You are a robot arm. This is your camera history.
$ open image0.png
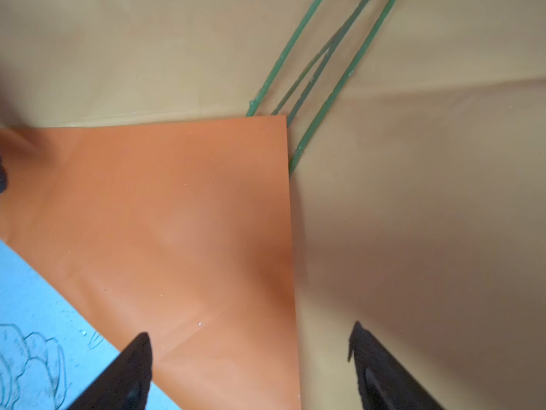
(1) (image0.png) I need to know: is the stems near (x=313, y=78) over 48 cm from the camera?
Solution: no
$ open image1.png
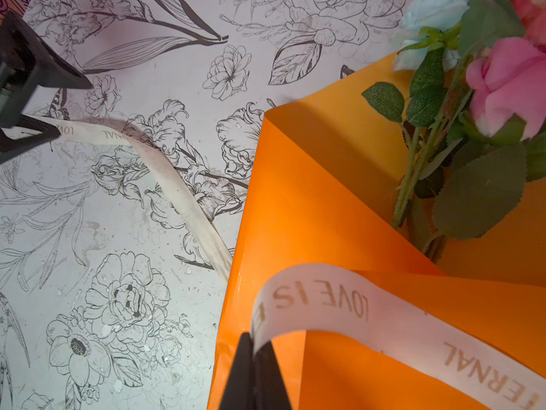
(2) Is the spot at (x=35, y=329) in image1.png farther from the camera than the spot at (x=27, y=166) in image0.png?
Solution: yes
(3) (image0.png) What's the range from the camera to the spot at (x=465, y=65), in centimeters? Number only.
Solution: 22.6
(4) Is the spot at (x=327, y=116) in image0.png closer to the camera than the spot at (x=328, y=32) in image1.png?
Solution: yes
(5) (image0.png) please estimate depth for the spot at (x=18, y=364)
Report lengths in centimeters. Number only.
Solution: 16.2
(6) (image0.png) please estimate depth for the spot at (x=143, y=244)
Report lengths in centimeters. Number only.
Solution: 17.8
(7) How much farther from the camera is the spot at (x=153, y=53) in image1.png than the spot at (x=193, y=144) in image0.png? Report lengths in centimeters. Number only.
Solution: 13.1
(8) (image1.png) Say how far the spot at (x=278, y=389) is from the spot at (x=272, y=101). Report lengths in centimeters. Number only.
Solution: 26.9
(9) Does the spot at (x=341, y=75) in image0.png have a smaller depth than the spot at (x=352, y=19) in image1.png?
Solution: yes
